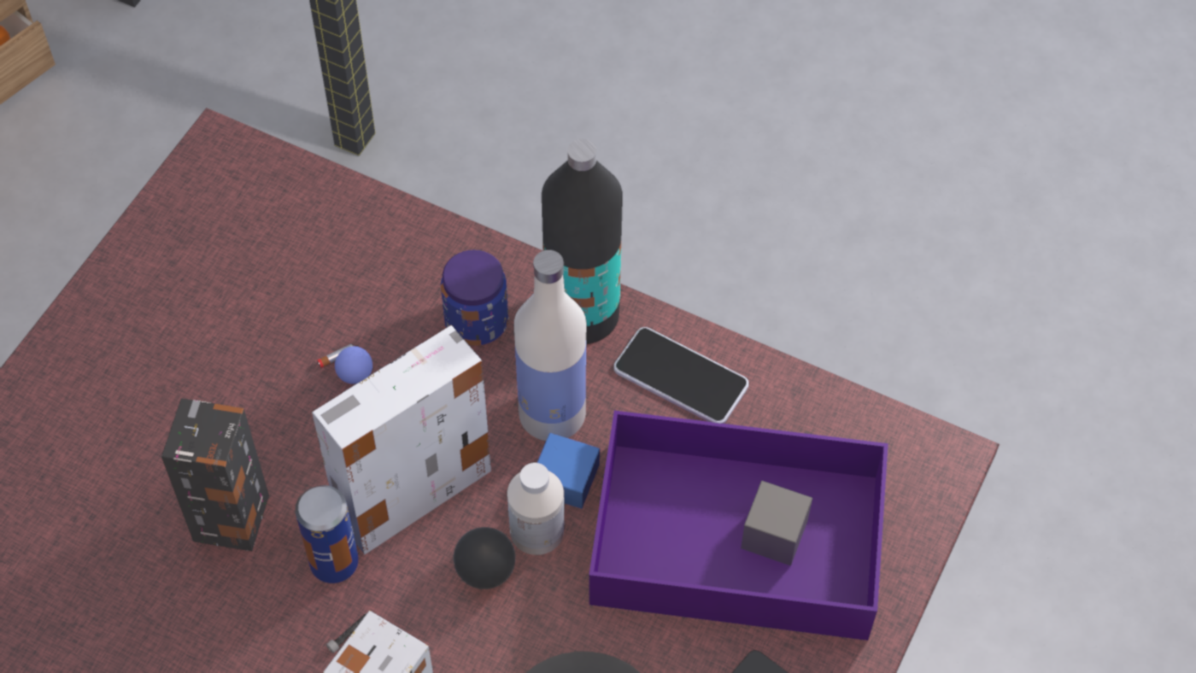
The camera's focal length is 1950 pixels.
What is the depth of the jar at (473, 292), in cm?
232.3
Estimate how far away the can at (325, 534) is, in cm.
203.0
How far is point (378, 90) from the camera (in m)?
3.69
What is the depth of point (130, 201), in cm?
354.5
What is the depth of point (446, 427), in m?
2.03
